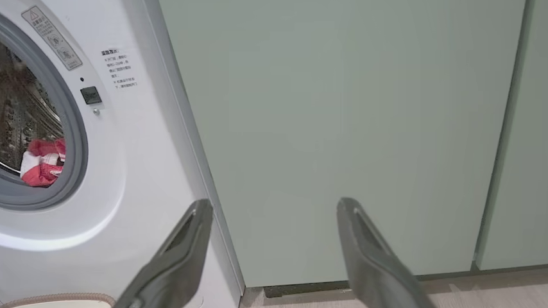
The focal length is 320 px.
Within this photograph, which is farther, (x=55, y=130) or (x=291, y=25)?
(x=55, y=130)

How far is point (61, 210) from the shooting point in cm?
54.8

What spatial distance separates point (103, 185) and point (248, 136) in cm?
26.2

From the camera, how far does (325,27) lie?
0.387 metres

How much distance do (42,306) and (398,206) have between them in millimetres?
691

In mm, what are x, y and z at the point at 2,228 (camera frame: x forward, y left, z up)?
(576, 520, -142)

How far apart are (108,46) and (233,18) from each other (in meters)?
0.158

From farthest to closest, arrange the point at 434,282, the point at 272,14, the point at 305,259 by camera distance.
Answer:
the point at 434,282 → the point at 305,259 → the point at 272,14

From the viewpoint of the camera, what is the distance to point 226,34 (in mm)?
395

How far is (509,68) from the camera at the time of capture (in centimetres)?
39.8

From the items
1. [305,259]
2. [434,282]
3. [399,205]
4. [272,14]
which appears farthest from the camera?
[434,282]

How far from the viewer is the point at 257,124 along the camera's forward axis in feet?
1.462

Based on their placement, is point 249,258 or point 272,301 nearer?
point 249,258

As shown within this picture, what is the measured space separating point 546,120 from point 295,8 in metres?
0.370

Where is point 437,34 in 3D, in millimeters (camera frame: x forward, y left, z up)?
(385, -196, 141)

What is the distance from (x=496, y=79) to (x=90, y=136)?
1.874 feet

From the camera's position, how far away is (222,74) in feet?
1.369

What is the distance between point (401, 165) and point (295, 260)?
251 mm

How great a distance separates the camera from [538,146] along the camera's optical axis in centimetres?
43.9

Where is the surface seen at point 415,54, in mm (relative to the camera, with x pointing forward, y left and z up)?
(396, -174, 122)

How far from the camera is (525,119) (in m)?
0.424

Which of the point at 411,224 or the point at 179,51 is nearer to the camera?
the point at 179,51

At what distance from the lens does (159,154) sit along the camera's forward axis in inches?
18.07
